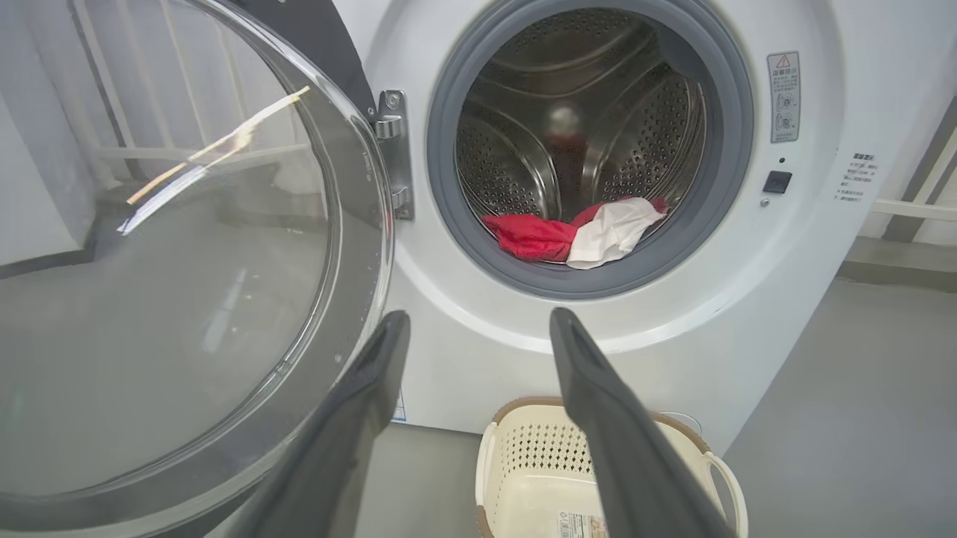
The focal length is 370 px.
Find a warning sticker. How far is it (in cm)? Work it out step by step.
Pixel: (782, 62)
Edge pixels: (782, 53), (787, 141)
Apparent size = √((787 - 782)² + (141 - 53)²) = 88 px
Real size ≈ 7.9 cm
Depth = focal length · real size / apparent size = 370 · 7.9 / 88 = 33.2 cm
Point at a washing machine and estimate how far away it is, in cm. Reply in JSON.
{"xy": [715, 107], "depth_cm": 34.5}
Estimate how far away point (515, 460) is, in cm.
56.0
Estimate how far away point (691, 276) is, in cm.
42.5
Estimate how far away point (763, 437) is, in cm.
64.3
